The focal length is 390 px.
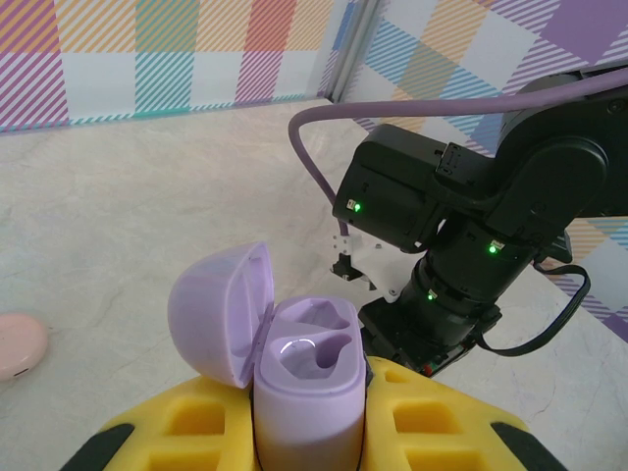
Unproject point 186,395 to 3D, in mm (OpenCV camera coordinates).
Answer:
(-22, 29, 70)

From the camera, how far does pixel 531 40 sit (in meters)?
0.570

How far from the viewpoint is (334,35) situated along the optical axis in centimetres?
73.3

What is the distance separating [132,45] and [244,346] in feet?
1.787

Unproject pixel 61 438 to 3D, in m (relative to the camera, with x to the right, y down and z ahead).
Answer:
(-0.168, 0.137, 0.259)

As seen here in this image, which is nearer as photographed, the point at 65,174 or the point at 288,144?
the point at 65,174

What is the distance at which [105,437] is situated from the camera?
59mm

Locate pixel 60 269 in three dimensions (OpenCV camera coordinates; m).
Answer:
(-0.223, 0.029, 0.343)

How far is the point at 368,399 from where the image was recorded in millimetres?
68

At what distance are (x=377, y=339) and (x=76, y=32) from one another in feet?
1.559

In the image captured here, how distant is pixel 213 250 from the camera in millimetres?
414

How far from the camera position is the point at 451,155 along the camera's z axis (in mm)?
235

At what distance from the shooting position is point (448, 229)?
0.804 ft

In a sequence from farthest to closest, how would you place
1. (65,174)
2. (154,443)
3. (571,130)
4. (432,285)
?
1. (65,174)
2. (432,285)
3. (571,130)
4. (154,443)

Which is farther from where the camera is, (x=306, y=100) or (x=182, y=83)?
(x=306, y=100)

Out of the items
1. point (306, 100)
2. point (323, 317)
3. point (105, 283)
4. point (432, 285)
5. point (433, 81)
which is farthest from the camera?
point (306, 100)

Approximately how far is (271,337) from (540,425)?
0.432 meters

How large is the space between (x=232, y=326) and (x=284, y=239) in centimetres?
39.4

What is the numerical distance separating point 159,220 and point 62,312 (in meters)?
0.137

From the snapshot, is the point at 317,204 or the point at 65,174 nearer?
the point at 65,174

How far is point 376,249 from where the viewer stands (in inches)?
13.41

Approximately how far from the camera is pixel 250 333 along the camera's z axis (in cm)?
7.6

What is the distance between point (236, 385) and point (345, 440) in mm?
21
